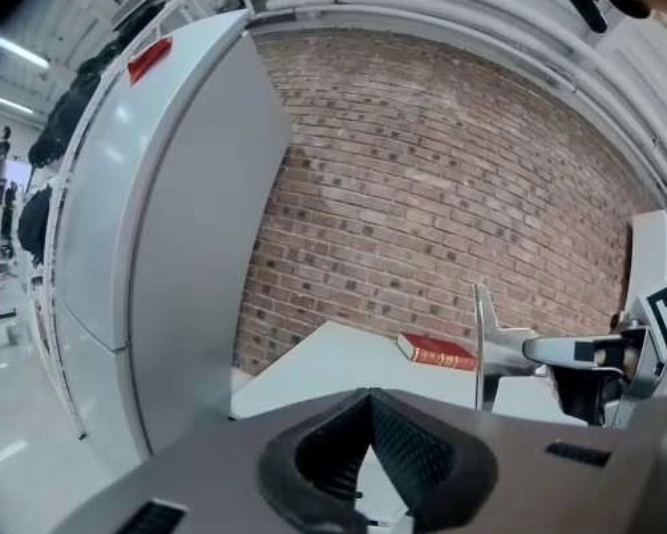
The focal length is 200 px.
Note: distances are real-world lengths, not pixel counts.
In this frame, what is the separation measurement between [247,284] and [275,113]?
0.697 metres

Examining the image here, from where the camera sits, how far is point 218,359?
0.716 meters

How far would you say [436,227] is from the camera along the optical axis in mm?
745

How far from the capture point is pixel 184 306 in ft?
1.672

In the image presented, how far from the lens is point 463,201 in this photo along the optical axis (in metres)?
0.727

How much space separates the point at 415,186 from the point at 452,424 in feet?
2.855

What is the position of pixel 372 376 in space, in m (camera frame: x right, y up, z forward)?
(0.085, -0.250, 0.408)

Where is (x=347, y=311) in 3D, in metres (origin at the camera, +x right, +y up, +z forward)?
(0.054, -0.180, 0.795)

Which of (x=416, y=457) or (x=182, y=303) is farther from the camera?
(x=182, y=303)

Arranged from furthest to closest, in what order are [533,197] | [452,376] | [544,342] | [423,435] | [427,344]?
[533,197]
[427,344]
[452,376]
[544,342]
[423,435]

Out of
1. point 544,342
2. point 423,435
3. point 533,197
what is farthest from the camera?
point 533,197

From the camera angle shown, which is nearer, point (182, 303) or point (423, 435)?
point (423, 435)

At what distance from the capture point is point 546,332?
602mm

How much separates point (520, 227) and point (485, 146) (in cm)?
41.6

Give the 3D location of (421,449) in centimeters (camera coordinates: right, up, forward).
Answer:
(3.1, -6.8, 5.2)

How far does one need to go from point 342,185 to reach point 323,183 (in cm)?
8.0

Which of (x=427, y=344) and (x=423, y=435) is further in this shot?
(x=427, y=344)

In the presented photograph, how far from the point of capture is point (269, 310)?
86.2 centimetres

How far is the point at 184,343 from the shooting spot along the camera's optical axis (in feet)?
1.704

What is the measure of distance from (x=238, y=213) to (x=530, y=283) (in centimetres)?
122.4

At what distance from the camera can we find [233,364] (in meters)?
0.891

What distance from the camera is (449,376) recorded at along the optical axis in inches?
18.38

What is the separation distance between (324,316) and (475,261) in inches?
26.44
